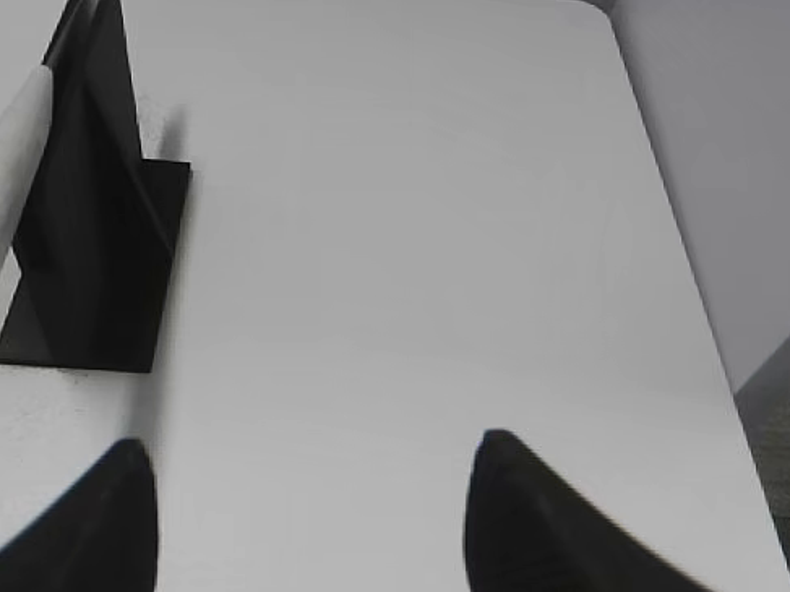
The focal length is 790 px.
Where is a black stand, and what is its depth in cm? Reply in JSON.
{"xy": [99, 229], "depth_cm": 39.9}
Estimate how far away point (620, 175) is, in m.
0.528
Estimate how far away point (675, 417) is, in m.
0.419
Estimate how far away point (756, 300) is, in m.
0.425
